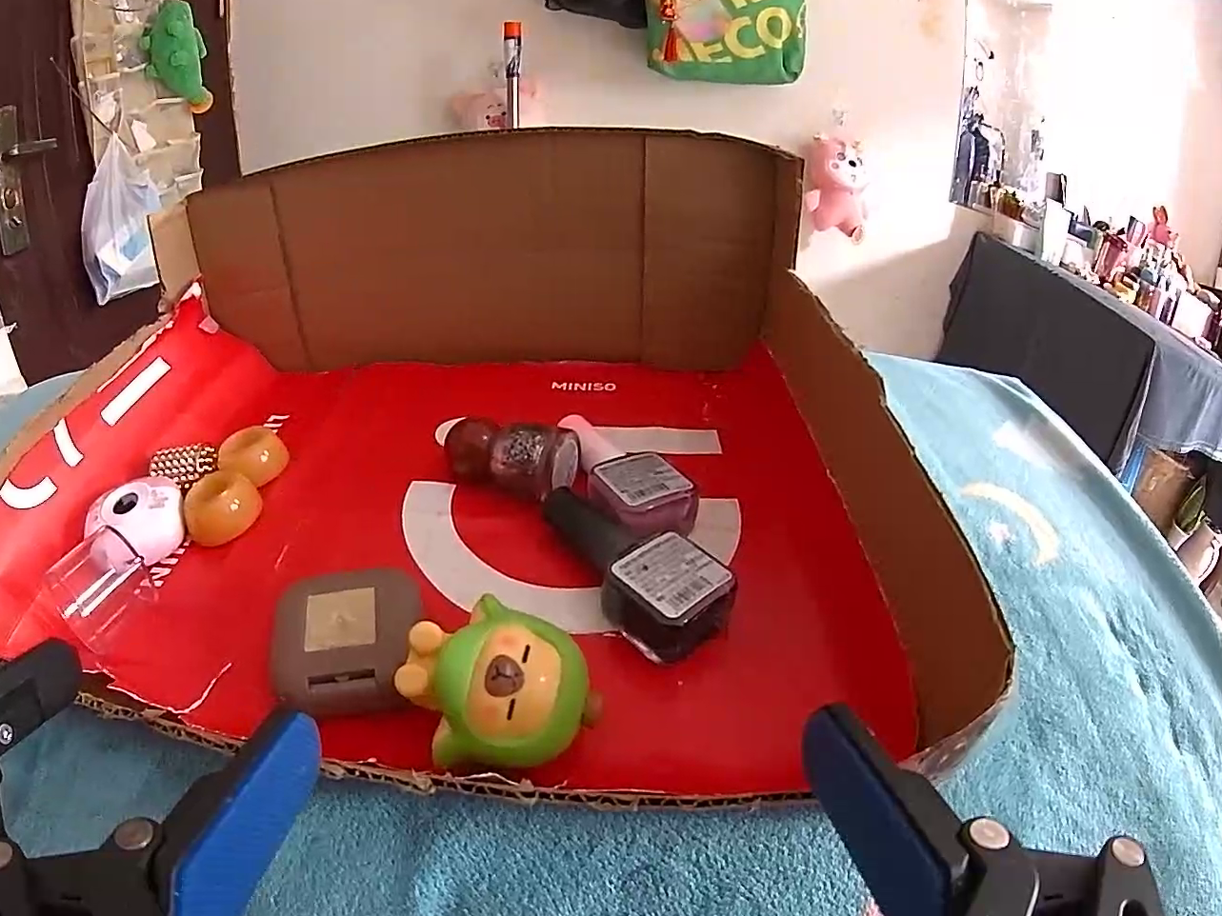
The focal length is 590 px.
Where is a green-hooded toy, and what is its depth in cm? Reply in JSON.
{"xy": [508, 684], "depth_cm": 13.5}
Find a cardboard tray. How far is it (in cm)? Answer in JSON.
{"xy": [640, 254], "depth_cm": 28.2}
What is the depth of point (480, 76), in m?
0.955
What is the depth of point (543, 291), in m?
0.302
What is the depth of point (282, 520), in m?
0.229
